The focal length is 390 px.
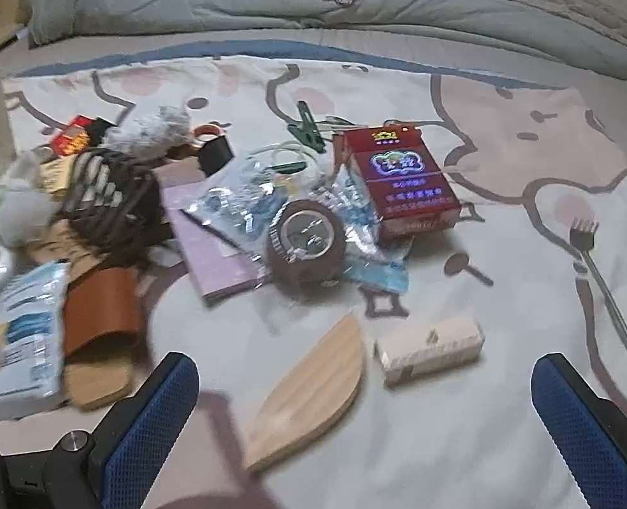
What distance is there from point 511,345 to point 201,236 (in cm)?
19.8

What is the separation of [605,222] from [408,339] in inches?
8.86

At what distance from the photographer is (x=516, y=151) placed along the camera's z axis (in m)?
0.341

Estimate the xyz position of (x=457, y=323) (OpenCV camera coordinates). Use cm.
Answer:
(7.4, 3.6, 19.3)

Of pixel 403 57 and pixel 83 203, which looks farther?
pixel 403 57

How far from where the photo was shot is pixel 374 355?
20.3 cm

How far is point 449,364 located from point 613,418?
0.430 ft

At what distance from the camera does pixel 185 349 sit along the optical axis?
0.668 feet

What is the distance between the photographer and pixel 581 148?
33.8 centimetres

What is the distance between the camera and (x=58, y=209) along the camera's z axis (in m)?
0.228

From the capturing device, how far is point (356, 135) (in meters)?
0.267

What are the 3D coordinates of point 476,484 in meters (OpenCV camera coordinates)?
(0.073, 0.110, 0.151)

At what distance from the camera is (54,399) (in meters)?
0.168

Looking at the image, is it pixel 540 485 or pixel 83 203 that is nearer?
pixel 540 485

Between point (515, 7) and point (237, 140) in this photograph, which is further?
point (515, 7)

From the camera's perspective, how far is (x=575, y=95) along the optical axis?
38.6 centimetres

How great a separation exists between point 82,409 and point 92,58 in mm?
637

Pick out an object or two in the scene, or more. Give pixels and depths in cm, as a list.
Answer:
- red box [401, 181]: 24.1 cm
- small beige box [431, 347]: 18.5 cm
- metal fork-shaped scratcher [606, 295]: 21.8 cm
